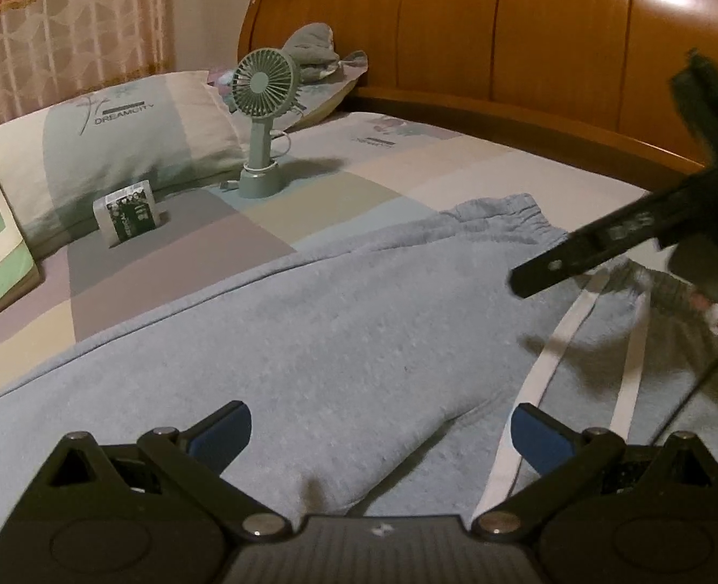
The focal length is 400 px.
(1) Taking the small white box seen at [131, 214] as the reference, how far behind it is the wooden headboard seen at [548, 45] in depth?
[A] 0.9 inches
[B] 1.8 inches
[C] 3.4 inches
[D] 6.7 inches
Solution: C
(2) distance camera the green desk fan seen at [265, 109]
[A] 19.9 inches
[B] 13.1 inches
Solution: A
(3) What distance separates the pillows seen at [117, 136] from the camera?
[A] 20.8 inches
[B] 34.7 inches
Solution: A
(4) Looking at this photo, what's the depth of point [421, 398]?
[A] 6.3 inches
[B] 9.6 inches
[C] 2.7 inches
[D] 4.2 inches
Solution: B
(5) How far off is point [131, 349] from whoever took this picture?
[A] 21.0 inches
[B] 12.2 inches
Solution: B
